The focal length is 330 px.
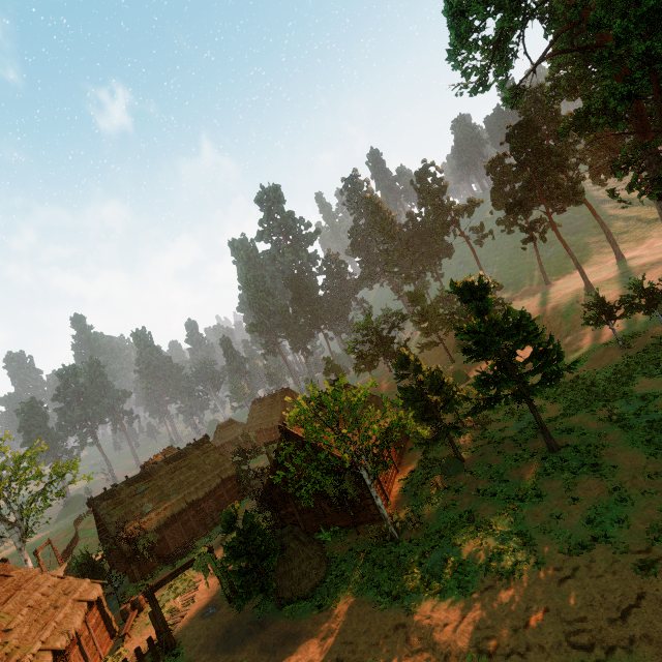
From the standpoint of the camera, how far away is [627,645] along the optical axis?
392 inches

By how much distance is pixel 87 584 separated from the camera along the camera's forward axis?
72.8ft

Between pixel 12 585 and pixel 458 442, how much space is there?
103ft

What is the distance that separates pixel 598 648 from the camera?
10250 mm

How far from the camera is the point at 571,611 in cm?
1155

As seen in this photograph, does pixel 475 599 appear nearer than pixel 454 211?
Yes

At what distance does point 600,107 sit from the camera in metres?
24.3

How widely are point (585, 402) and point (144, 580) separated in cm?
3851

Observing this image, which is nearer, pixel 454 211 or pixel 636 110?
pixel 636 110

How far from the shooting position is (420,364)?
77.2 feet

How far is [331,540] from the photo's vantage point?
2175 centimetres

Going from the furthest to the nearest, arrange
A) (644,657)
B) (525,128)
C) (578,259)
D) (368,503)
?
1. (578,259)
2. (525,128)
3. (368,503)
4. (644,657)

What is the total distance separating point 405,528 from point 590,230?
73288 mm

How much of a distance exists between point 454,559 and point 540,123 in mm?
61266

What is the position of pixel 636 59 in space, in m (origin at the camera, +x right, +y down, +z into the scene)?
(19.41, -17.24, 21.02)

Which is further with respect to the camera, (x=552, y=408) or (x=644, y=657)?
(x=552, y=408)

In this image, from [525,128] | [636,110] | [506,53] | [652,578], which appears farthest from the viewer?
[525,128]

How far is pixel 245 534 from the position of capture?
17859mm

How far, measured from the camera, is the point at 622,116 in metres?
25.6

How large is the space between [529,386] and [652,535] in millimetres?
9688

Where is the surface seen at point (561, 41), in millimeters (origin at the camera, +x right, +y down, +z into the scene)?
(22858, -28714, 32875)

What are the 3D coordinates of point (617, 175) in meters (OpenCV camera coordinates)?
(22.83, -12.43, 26.42)

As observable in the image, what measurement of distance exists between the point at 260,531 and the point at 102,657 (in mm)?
14563
